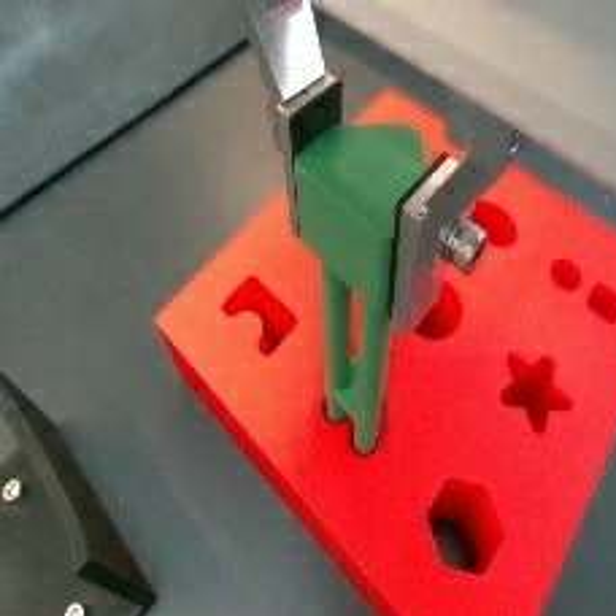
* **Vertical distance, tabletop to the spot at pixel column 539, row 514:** 5.0 centimeters
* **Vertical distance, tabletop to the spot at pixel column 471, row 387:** 5.0 centimeters
